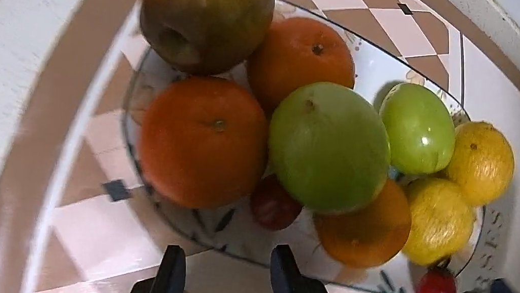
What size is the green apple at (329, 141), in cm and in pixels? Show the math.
Actual span ≈ 5.3 cm
Edges: (329, 82), (329, 213)
Span in pixels = 213 - 82 = 131 px
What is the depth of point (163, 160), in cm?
12.9
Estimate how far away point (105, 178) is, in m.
0.176
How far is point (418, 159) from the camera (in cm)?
16.1
